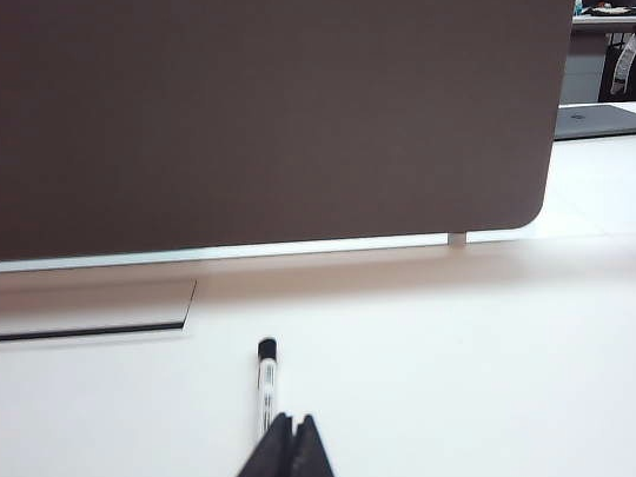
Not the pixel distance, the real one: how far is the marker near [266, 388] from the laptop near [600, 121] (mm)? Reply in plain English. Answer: The segment joining the marker near [266, 388] and the laptop near [600, 121] has a length of 1106 mm.
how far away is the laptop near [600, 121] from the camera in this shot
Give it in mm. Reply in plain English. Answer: Relative to the camera, the laptop near [600, 121] sits at a depth of 1211 mm.
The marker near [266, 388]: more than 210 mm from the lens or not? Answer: yes
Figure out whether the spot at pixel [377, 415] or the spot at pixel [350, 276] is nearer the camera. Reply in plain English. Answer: Comparing the spot at pixel [350, 276] with the spot at pixel [377, 415], the nearer to the camera is the spot at pixel [377, 415].
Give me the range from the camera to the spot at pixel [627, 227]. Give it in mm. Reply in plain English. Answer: From the lens, the spot at pixel [627, 227] is about 719 mm away.
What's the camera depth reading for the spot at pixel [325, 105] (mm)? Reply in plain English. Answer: The spot at pixel [325, 105] appears at a camera distance of 563 mm.
